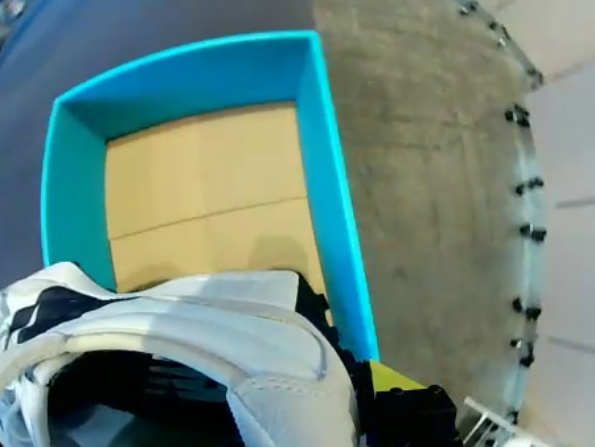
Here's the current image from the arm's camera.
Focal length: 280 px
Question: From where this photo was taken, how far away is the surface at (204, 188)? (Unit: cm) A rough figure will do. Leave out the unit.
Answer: 34

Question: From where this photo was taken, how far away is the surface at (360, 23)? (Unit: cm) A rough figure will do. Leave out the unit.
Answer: 131

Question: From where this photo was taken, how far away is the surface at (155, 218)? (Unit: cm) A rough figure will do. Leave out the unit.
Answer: 33

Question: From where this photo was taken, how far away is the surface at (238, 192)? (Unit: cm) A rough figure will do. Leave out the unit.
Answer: 35

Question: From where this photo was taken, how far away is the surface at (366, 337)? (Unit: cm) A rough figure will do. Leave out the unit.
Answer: 21

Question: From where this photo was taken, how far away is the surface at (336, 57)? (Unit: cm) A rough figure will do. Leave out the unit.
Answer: 125

